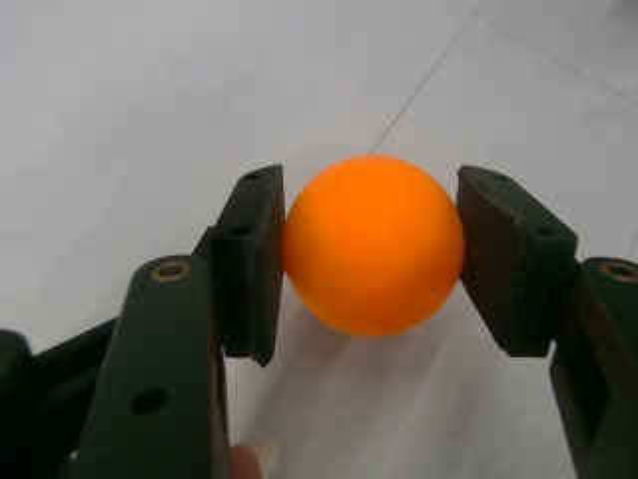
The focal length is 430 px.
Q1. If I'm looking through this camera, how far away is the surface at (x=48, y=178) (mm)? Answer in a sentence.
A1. Its depth is about 140 mm.

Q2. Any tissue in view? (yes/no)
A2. No.

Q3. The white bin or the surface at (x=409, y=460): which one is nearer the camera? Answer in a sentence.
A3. I'd need a view that shows the white bin, and this one doesn't.

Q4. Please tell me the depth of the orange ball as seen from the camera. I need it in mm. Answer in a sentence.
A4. The camera is 80 mm from the orange ball.

